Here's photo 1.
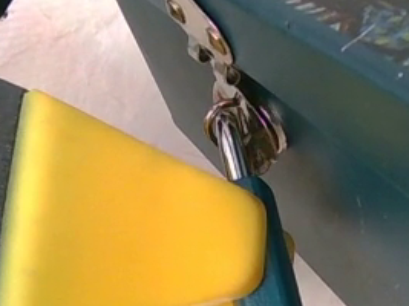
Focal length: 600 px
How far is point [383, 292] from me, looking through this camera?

Around 11.4 centimetres.

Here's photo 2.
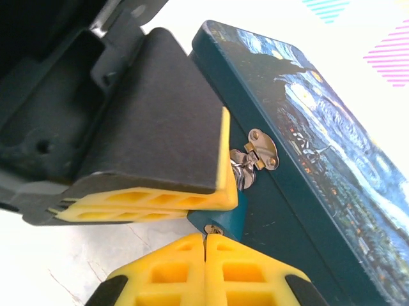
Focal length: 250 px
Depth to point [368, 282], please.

Close to 10.5 centimetres.

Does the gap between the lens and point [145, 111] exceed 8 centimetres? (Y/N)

N

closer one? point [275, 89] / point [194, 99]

Point [194, 99] sits closer.

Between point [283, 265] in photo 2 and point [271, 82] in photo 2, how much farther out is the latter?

Point [271, 82] in photo 2 sits 8.7 centimetres further back.

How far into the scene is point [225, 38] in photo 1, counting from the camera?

The depth is 10.3 centimetres.

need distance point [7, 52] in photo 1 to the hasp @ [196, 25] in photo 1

Estimated: 41.5 centimetres.

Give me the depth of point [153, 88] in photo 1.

About 32.7 centimetres from the camera.

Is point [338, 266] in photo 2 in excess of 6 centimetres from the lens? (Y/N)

Y

